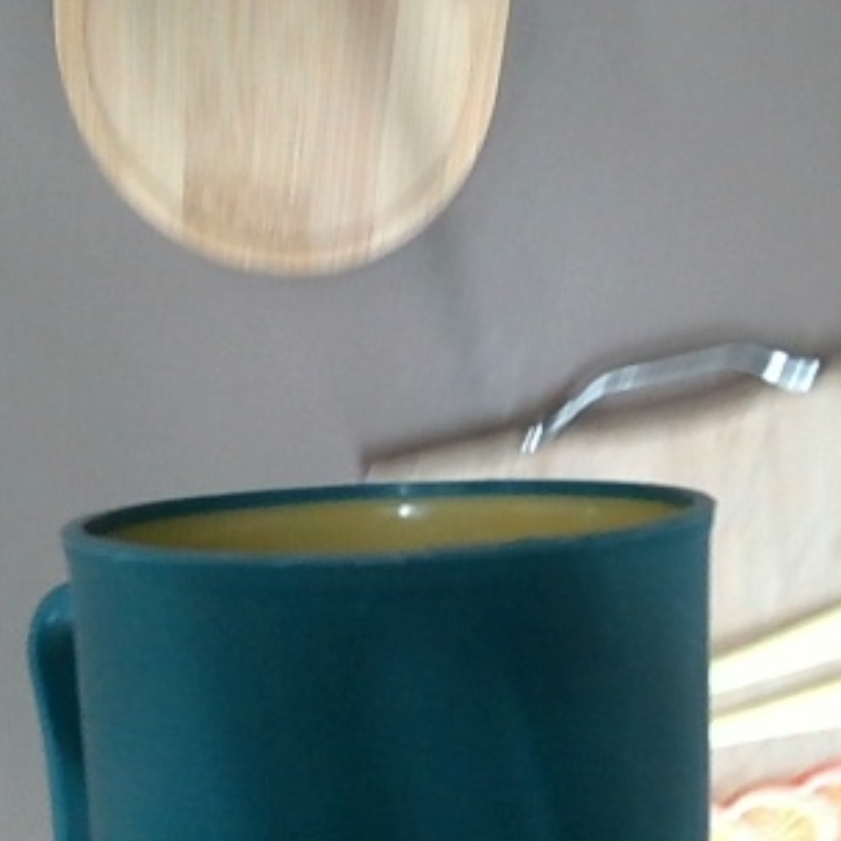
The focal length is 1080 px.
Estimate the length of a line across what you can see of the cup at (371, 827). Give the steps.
True size ≈ 7.0 cm
Edge pixels: (89, 827), (706, 827)
Apparent size = 706 - 89 = 617 px
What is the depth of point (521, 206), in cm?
37.2
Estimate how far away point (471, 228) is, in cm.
37.3
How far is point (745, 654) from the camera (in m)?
0.451
